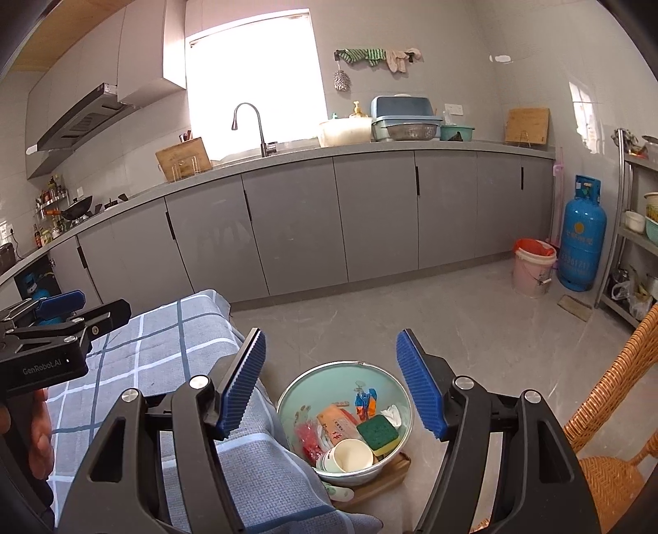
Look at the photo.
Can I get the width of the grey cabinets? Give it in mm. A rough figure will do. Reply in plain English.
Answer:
I'd say 416 mm.
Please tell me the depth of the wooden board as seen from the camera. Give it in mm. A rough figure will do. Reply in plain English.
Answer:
Its depth is about 392 mm.
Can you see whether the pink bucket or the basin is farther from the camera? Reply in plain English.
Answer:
It's the pink bucket.
